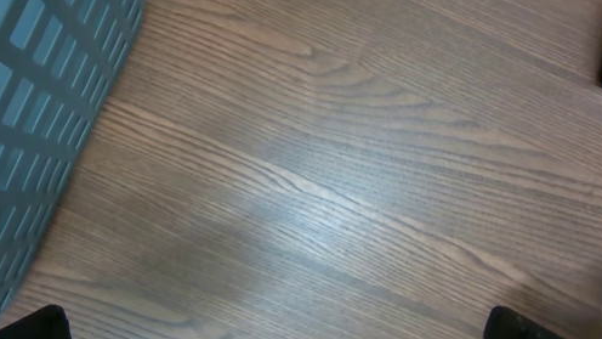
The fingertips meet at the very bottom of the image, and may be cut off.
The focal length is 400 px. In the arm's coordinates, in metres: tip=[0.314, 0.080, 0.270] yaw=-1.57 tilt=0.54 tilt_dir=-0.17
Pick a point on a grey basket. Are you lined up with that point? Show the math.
Grey basket: pixel (7, 40)
Where the gripper would land: (238, 247)
Offset right in the picture: about -0.111 m
Offset up in the picture: about 0.106 m
Picture right, in the arm's axes = (cos(yaw), sin(yaw)) = (cos(-1.57), sin(-1.57)) = (0.001, -1.000)
Picture up, in the arm's axes = (-sin(yaw), cos(yaw)) = (1.000, 0.001)
Move = offset right * picture right + offset up * picture up = -0.111 * (0.001, -1.000) + 0.106 * (1.000, 0.001) = (0.106, 0.111) m
New position = tip + move = (0.314, 0.080) + (0.106, 0.111) = (0.420, 0.191) m
Length of the move = sqrt(0.106^2 + 0.111^2) = 0.153 m
Lined up (within 0.02 m)? 0.153 >= 0.02, so no
